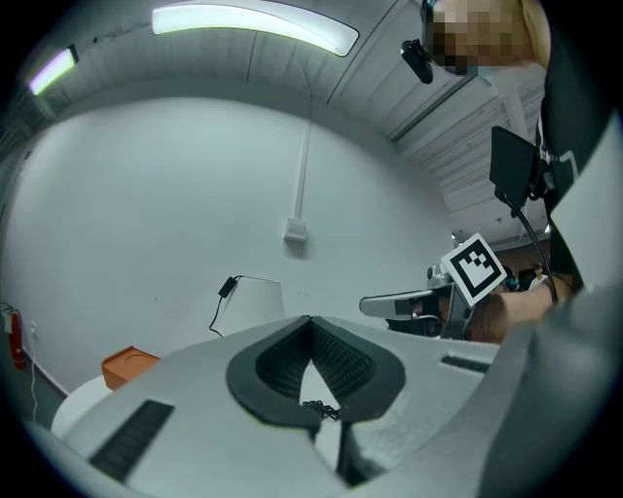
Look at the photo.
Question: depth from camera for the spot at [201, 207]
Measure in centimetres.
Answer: 51.0 centimetres

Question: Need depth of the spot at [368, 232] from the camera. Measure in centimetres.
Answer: 81.9 centimetres

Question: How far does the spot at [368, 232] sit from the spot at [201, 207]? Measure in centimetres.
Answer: 84.7 centimetres

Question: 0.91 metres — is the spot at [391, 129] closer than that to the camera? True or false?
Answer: False

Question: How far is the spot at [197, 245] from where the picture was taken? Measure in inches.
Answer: 19.1 inches

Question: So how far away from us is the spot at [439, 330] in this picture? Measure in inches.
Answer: 4.8 inches

